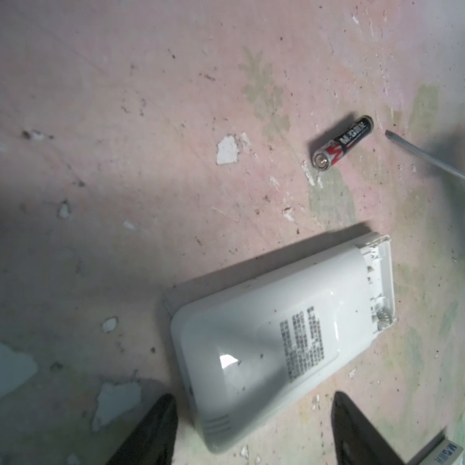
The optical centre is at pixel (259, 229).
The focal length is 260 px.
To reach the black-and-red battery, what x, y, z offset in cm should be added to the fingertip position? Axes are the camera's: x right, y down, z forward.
(4.6, -10.3, 3.4)
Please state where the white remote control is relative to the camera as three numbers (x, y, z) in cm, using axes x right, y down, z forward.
(0.8, 2.5, 10.1)
